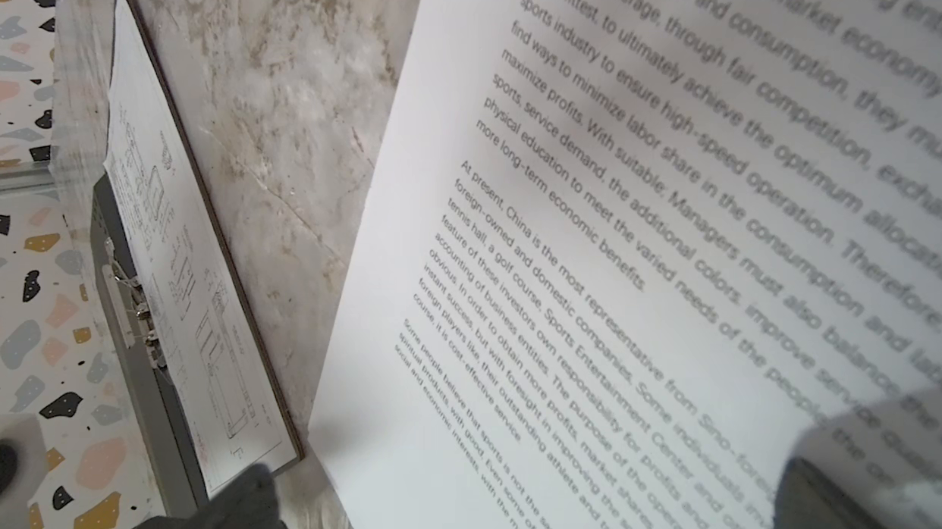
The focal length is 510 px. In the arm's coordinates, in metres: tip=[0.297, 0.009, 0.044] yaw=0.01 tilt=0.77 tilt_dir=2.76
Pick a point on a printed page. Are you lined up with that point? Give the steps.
Printed page: pixel (821, 174)
Where the gripper would land if lowered straight down: (620, 405)
Offset right in the picture: about 0.037 m
Offset up in the picture: about 0.056 m
Picture right, in the arm's axes = (cos(yaw), sin(yaw)) = (cos(0.01), sin(0.01)) = (1.000, 0.010)
Picture up, in the arm's axes = (-sin(yaw), cos(yaw)) = (-0.010, 1.000)
Move = offset right * picture right + offset up * picture up = 0.037 * (1.000, 0.010) + 0.056 * (-0.010, 1.000) = (0.036, 0.056) m
Goal = tip + move = (0.297, 0.009) + (0.036, 0.056) = (0.333, 0.065) m
Distance to move = sqrt(0.036^2 + 0.056^2) = 0.067 m
Lined up (within 0.02 m)? 0.067 >= 0.02, so no
